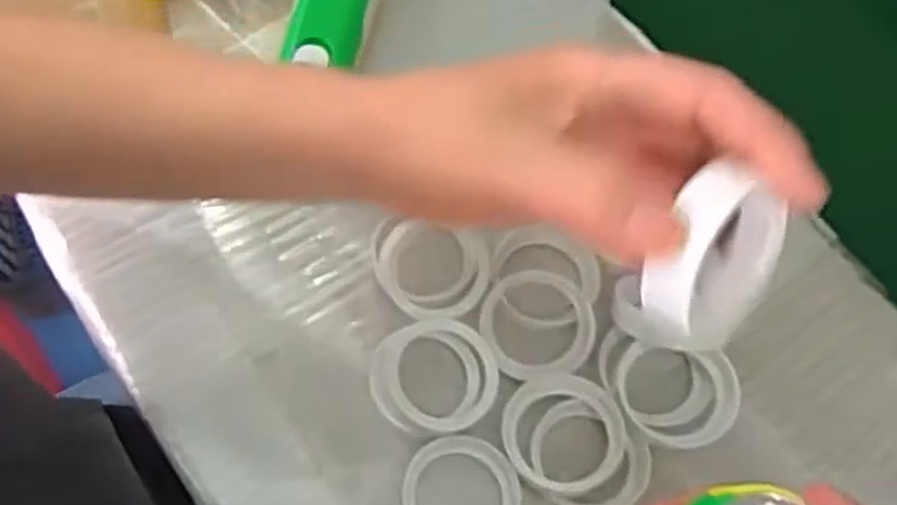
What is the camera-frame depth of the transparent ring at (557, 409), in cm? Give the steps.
Opposite edges: (501, 438), (628, 438)
Physical size across the line of sight: about 5.8 cm
Apparent size = 628 - 501 = 127 px
Focal length: about 840 px
Distance from the camera = focal length * physical size / apparent size = 840 * 5.8 / 127 = 38.4 cm
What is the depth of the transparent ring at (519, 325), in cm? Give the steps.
Opposite edges: (479, 324), (597, 324)
Physical size across the line of sight: about 5.6 cm
Apparent size = 597 - 479 = 118 px
Distance from the camera = focal length * physical size / apparent size = 840 * 5.6 / 118 = 39.9 cm
